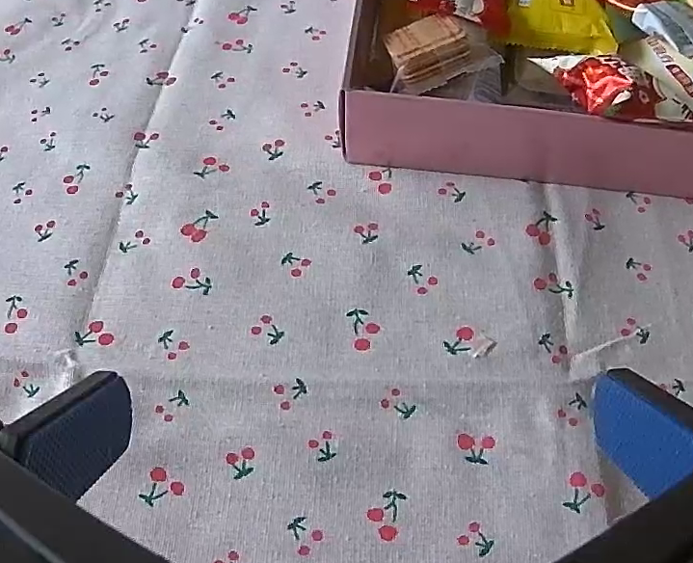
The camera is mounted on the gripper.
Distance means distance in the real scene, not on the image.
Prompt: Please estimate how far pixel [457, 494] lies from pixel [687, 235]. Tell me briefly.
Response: Close to 167 mm.

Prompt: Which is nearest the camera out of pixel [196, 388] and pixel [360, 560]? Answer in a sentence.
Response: It looks like pixel [360, 560] is nearer.

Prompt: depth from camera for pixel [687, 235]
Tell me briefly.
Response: Looks like 311 mm.

